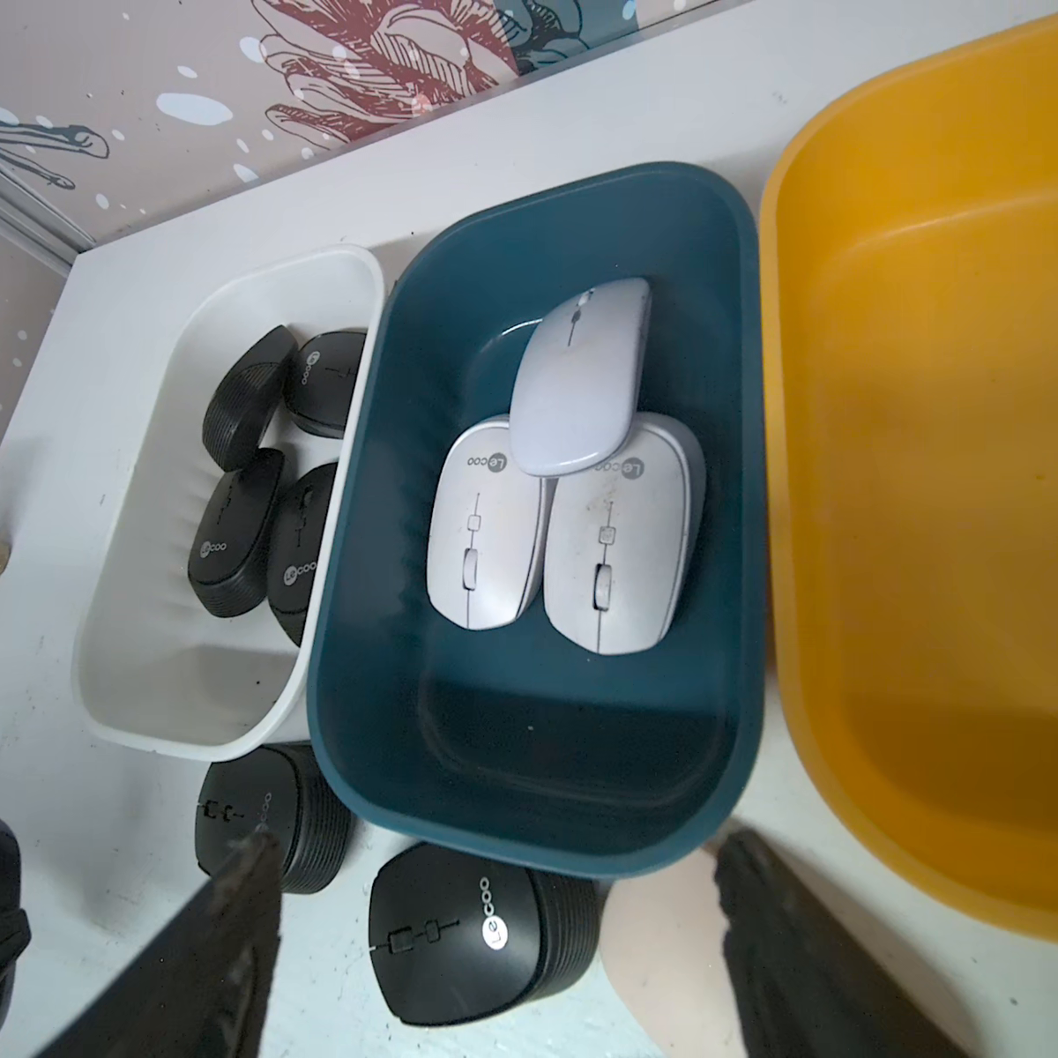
How far away does the blue bin at (515, 747) sit from the point where this was shot?
Options: 25 cm | 54 cm | 117 cm
=> 25 cm
How far does the blue bin at (515, 747) extend at its longest?
Options: 38 cm | 25 cm | 57 cm | 88 cm
=> 25 cm
The yellow bin at (1055, 229) from the black mouse at (233, 534), distance?
Options: 153 cm | 62 cm | 97 cm | 39 cm
=> 39 cm
